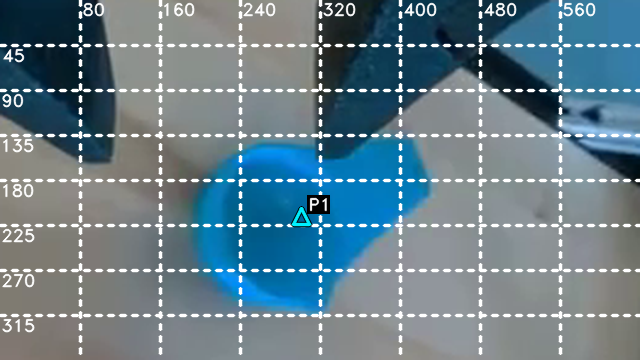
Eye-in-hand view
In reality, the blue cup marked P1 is 2.6 inches wide.
